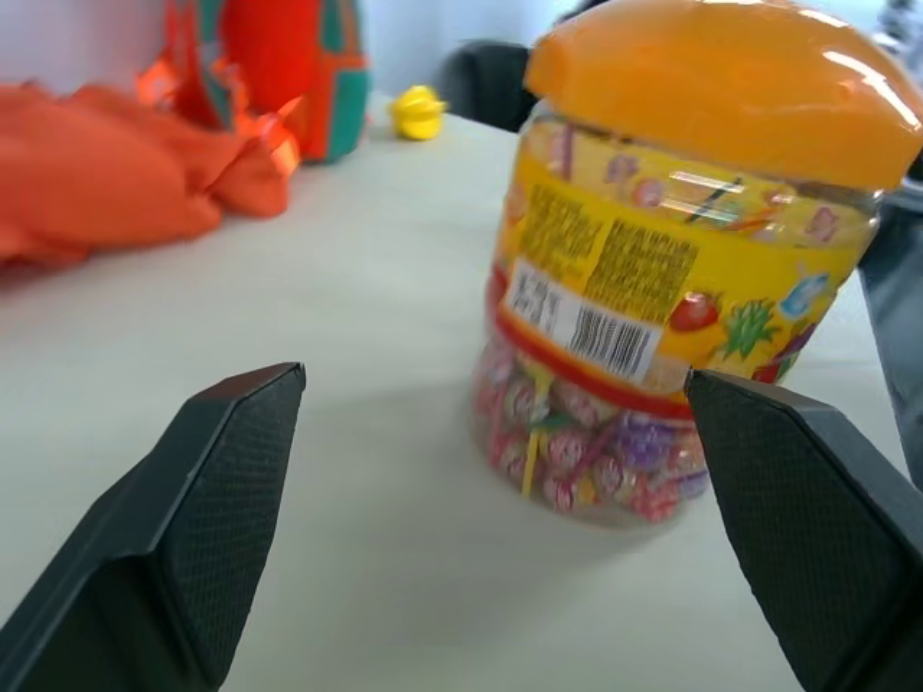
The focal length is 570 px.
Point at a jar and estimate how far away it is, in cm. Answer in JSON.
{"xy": [687, 219], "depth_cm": 13.2}
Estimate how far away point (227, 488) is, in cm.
6.8
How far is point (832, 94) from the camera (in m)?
0.119
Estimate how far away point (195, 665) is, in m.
0.062
